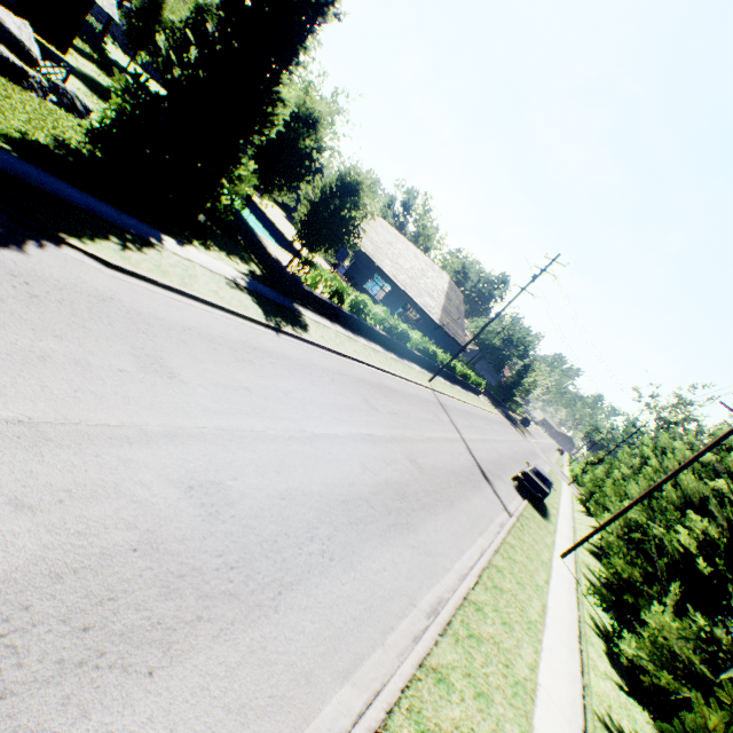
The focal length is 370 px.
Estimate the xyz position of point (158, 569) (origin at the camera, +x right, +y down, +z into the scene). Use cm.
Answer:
(-220, 215, 388)

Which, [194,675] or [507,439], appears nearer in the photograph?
[194,675]

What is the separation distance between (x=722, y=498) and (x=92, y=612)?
22.0 meters

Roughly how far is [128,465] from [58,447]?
2.42 ft

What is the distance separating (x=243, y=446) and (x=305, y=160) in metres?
17.7

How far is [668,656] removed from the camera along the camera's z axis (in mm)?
7984

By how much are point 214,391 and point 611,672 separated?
44.4 feet

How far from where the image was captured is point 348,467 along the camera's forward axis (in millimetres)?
8531

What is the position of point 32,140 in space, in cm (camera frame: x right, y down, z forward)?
(-852, -577, 935)

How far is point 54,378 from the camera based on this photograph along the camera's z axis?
15.4 feet

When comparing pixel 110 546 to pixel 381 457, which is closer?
pixel 110 546

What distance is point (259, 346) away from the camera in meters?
10.1

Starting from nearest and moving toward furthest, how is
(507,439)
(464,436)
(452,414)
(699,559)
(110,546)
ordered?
(110,546)
(699,559)
(464,436)
(452,414)
(507,439)

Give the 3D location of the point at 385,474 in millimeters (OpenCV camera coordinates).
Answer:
(500, 2861, 9688)

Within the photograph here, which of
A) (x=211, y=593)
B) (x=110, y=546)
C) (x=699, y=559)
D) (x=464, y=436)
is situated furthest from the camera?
(x=464, y=436)

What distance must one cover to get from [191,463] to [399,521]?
196 inches

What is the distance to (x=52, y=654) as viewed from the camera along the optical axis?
285 cm

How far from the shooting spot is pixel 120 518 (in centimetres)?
399

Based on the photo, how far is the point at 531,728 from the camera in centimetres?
611

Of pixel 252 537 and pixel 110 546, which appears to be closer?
pixel 110 546

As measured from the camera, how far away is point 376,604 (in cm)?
584

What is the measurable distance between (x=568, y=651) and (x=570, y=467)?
242 feet

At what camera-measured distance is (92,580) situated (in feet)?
11.1
